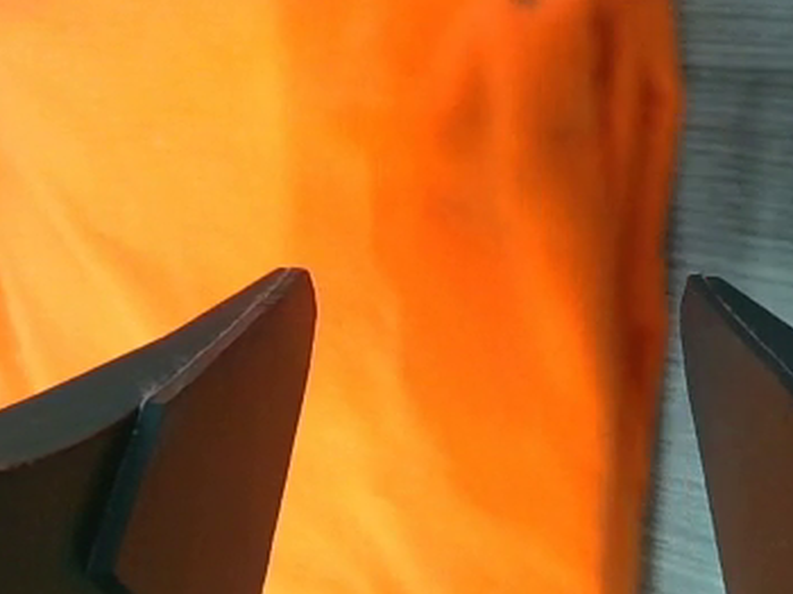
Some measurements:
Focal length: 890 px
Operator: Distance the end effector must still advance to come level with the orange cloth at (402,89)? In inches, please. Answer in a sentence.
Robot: Only counting the approach direction, the orange cloth at (402,89) is forward of the fingertip plane by 1.4 in.
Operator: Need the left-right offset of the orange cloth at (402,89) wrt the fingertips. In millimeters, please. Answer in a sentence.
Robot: For the fingers to line up with the orange cloth at (402,89), the hand should shift 17 mm to the left.
